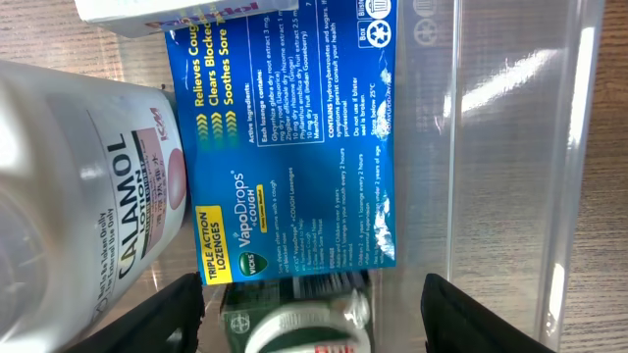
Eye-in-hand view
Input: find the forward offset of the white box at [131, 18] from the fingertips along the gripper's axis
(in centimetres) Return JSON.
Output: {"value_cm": 1.5}
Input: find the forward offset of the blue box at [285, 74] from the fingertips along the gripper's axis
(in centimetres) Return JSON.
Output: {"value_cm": 4.3}
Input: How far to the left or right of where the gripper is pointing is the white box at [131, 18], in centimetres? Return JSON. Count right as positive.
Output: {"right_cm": -4.4}
